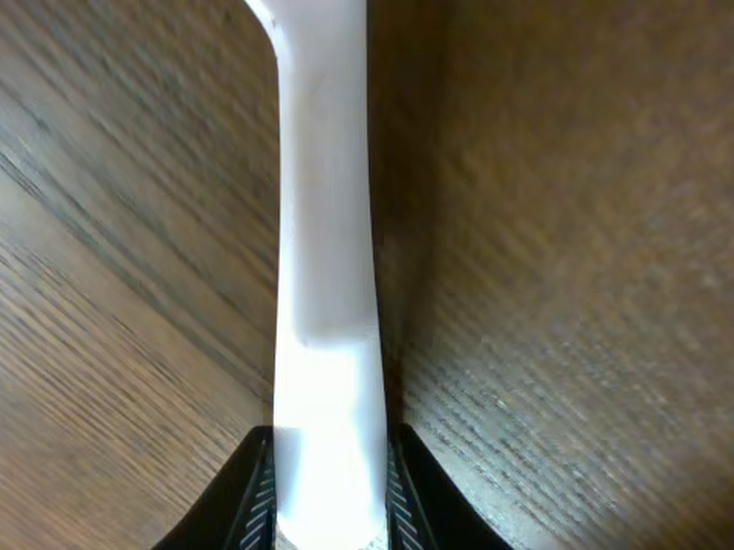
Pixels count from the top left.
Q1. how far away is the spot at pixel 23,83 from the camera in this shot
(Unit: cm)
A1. 8.2 cm

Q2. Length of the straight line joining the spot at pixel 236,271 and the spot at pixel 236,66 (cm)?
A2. 3.6 cm

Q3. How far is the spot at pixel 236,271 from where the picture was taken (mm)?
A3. 92 mm

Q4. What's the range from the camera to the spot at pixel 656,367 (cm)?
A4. 9.5 cm

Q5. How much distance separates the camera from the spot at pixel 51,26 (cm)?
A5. 7.9 cm

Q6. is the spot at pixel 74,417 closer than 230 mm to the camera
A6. yes

